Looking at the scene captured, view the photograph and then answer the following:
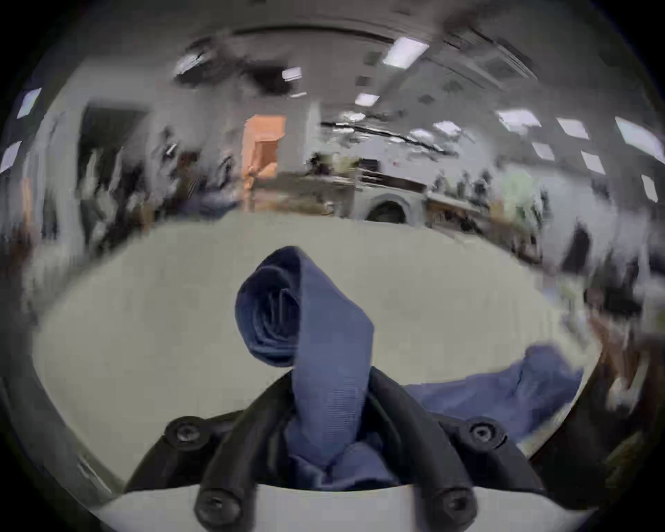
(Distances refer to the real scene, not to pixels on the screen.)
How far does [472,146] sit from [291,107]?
5801 mm

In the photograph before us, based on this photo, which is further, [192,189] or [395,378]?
[192,189]

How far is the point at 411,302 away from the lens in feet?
1.409

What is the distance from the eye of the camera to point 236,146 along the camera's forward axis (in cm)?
492.0

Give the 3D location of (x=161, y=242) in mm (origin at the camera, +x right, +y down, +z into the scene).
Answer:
(-641, -90, 554)

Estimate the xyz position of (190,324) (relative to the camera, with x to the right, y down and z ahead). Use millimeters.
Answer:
(-258, 104, 288)

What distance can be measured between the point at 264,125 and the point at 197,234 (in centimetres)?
609.8

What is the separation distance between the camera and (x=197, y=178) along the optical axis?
3.325m

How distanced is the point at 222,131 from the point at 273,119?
1.573m

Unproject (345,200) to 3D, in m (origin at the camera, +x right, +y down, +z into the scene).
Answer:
(0.102, -0.555, 1.600)

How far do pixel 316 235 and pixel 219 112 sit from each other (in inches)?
239.97

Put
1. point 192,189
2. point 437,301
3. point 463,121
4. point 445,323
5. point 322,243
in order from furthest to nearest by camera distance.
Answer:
point 463,121 → point 192,189 → point 322,243 → point 437,301 → point 445,323

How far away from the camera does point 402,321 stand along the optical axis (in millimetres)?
368

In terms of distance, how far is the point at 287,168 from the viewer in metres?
5.537

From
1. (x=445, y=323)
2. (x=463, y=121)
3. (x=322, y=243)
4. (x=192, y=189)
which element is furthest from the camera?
(x=463, y=121)

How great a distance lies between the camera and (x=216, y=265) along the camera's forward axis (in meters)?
0.474

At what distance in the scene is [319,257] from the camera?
1.924 ft

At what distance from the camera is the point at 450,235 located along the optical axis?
1.051 m

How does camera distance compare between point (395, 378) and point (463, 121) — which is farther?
point (463, 121)

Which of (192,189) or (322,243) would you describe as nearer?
(322,243)

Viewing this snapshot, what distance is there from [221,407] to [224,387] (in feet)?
0.102

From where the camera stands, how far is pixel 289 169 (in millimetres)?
5555

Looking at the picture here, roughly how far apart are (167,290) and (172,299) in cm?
4.7
